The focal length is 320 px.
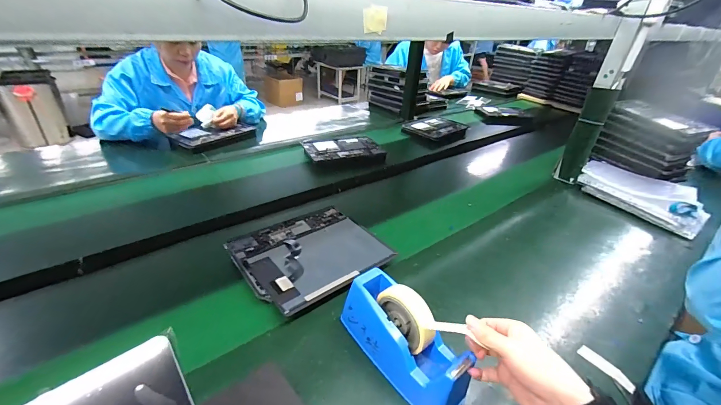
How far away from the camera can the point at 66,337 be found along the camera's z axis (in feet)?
1.942

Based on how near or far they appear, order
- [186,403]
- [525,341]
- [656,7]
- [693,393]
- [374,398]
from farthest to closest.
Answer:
[656,7], [693,393], [374,398], [525,341], [186,403]

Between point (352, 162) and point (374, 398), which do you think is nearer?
point (374, 398)

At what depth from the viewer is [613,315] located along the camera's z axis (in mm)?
591

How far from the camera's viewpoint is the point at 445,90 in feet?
6.112

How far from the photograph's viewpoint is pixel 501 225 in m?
0.794

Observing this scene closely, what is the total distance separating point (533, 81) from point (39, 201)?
231.8 centimetres

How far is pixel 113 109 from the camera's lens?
3.311 ft

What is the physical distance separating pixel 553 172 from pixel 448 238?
1.732ft

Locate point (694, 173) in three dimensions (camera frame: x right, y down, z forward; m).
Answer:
(1.277, -0.111, 1.240)

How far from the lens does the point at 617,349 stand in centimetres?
52.4

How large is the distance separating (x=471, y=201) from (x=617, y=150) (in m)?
0.623

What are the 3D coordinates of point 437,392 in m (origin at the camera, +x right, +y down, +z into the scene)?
(0.102, 0.253, 0.432)

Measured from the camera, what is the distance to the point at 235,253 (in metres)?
0.607

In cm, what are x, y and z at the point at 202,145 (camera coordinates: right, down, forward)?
(-48.5, -17.4, 100.0)

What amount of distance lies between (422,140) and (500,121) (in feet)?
1.425

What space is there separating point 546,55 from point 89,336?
7.672 feet

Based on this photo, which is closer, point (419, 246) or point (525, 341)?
point (525, 341)

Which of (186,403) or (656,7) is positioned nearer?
(186,403)

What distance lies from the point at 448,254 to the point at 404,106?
873 millimetres

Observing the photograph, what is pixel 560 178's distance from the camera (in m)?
1.007

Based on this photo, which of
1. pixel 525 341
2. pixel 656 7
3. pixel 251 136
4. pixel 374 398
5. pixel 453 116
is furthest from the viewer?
pixel 453 116

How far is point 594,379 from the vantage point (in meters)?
0.488
